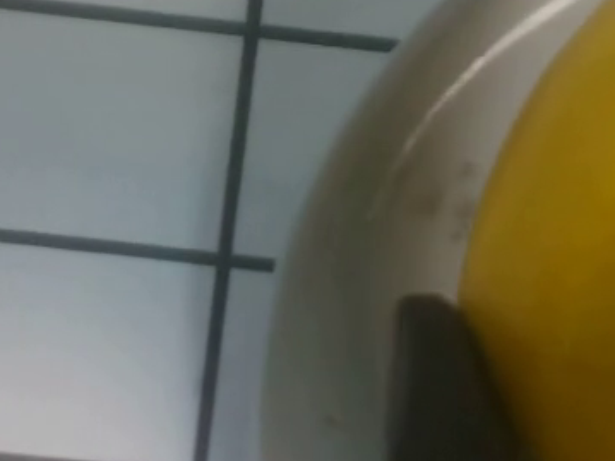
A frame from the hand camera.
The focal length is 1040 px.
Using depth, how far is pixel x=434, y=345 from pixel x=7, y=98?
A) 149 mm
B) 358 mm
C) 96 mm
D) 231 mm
C
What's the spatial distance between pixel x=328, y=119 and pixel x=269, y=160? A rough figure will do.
12 mm
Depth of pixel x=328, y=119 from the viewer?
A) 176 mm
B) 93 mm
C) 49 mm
A
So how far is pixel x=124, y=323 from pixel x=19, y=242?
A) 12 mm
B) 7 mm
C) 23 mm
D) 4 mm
C
